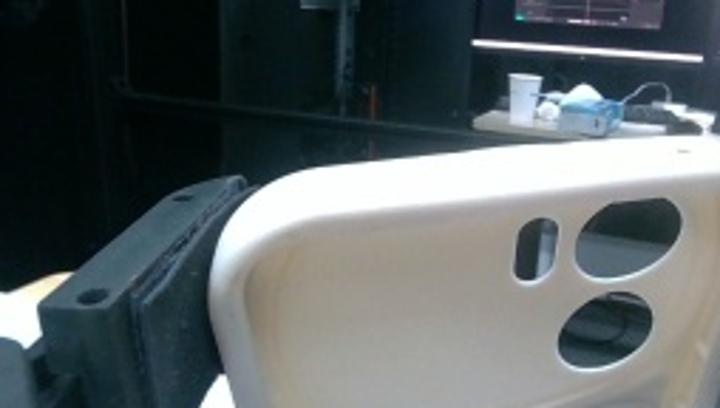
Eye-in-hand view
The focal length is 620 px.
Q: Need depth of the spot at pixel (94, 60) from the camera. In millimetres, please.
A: 1530 millimetres
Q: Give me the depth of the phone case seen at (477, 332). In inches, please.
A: 3.4 inches
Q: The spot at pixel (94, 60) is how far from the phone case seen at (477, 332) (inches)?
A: 63.4 inches
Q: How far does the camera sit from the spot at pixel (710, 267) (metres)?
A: 0.087 metres
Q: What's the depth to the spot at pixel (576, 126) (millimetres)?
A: 1228 millimetres
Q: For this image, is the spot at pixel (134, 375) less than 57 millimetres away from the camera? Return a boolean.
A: False
